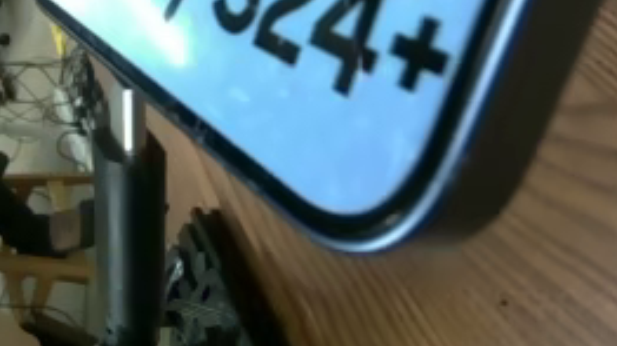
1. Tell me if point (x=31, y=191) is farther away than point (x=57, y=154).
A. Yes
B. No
B
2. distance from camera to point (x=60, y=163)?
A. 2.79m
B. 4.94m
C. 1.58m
A
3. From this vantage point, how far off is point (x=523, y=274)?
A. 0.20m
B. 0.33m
B
